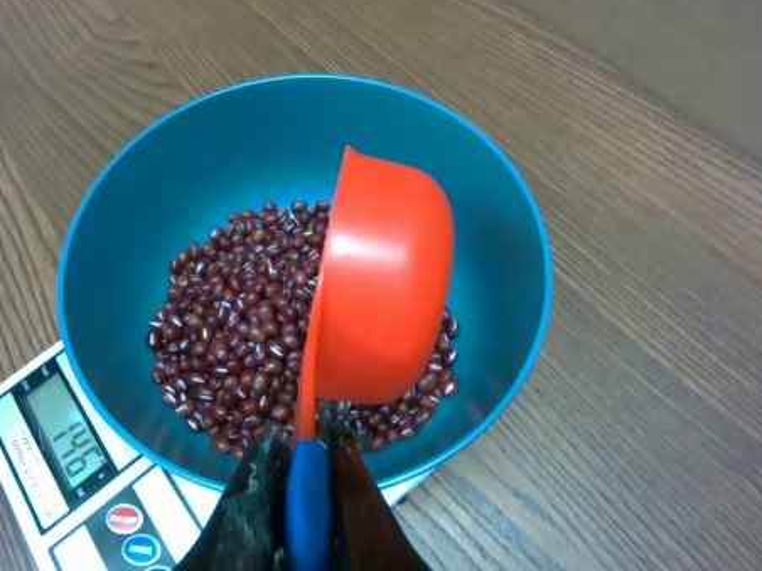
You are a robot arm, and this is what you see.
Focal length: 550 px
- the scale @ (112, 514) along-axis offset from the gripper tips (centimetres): 9.0
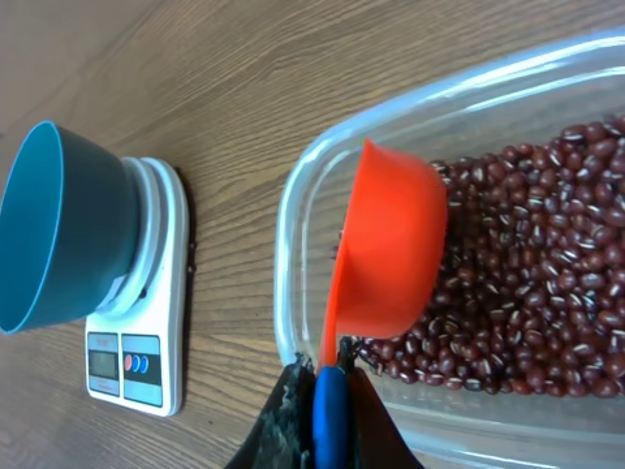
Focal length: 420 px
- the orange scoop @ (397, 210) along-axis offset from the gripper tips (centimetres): 3.6
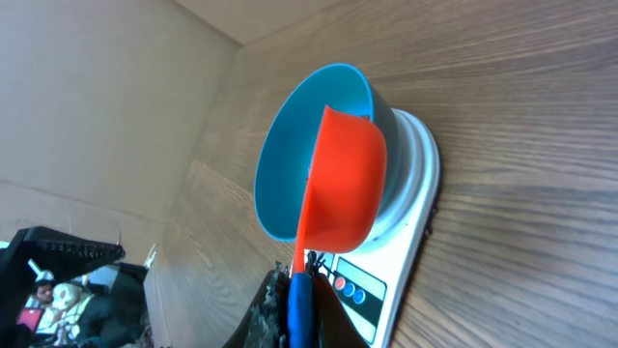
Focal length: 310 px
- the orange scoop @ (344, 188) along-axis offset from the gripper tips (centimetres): 2.7
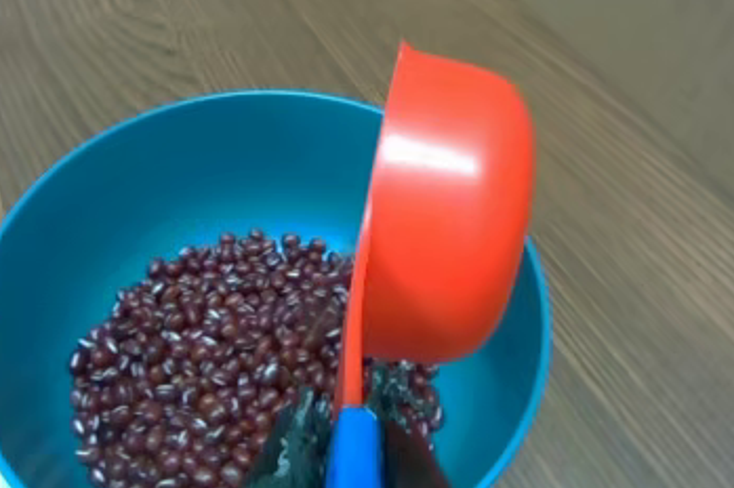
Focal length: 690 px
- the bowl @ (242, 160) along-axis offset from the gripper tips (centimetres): 18.0
